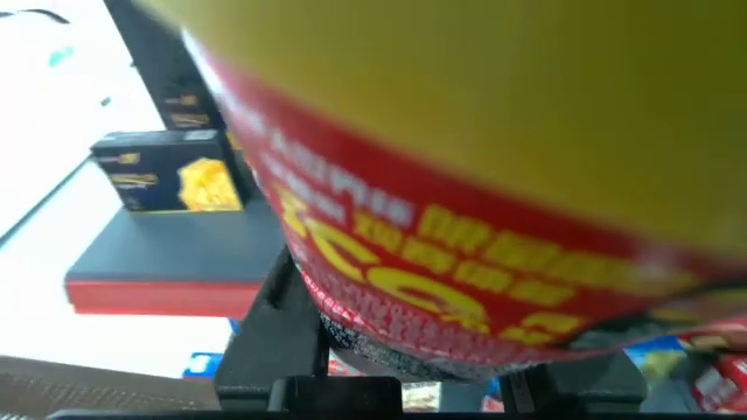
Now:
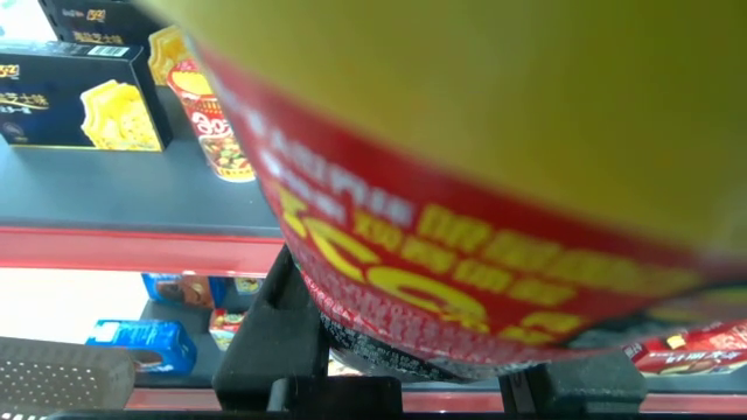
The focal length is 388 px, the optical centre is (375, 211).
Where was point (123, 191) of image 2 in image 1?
[211, 247]
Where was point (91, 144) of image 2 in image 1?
[186, 207]
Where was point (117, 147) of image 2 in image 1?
[206, 209]
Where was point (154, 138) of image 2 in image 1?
[236, 200]
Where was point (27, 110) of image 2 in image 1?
[141, 185]
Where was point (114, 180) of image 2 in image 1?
[205, 237]
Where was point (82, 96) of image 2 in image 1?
[180, 171]
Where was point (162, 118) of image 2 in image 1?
[241, 184]
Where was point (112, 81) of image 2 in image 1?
[203, 158]
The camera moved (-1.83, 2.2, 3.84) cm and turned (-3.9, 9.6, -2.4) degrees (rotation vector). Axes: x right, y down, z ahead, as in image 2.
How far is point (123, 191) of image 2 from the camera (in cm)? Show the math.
Same point in image 1: (211, 247)
Lens distortion: small
Corrected for the turn = (211, 247) rotated by (3.9, -9.6, 2.4) degrees = (128, 214)
Shift in y = 214 - 191 = 23 px
Pixels from centre = 214 - 211 = 3 px
Depth = (focal length * move down - pixels from centre * move ahead) / shift = (388 * 2.2 - 3 * 3.84) / 23 = (853.6 - 11.52) / 23 = 842.08 / 23 = 36.6 cm
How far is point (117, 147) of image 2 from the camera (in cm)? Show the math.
Same point in image 1: (206, 209)
Lens distortion: small
Corrected for the turn = (206, 209) rotated by (3.9, -9.6, 2.4) degrees = (122, 172)
Shift in y = 172 - 147 = 25 px
Pixels from centre = 172 - 211 = -39 px
Depth = (focal length * move down - pixels from centre * move ahead) / shift = (388 * 2.2 - (-39) * 3.84) / 25 = (853.6 - (-149.76)) / 25 = 1003.36 / 25 = 40.1 cm
